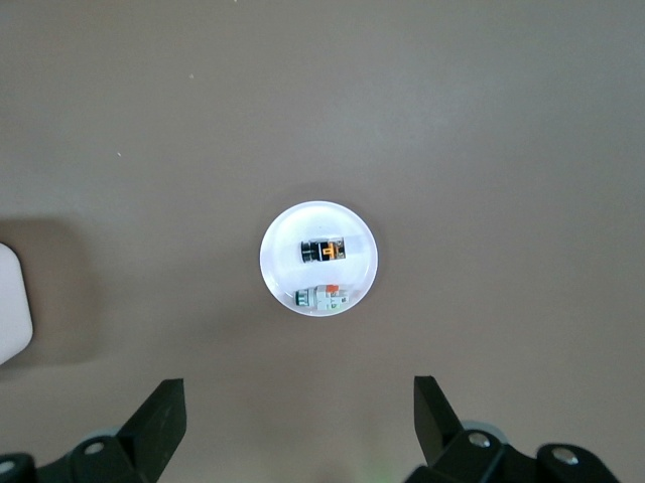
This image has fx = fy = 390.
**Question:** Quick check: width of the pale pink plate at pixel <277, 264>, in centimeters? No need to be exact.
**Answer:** 19 centimeters wide.

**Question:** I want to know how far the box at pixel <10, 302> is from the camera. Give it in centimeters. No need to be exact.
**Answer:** Close to 60 centimeters.

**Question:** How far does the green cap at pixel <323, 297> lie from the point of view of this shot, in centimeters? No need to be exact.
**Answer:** That's 60 centimeters.

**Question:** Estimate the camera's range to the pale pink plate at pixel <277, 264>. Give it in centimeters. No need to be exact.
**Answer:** It's about 63 centimeters away.

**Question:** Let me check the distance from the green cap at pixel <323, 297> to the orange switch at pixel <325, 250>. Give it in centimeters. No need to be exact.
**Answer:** 7 centimeters or so.

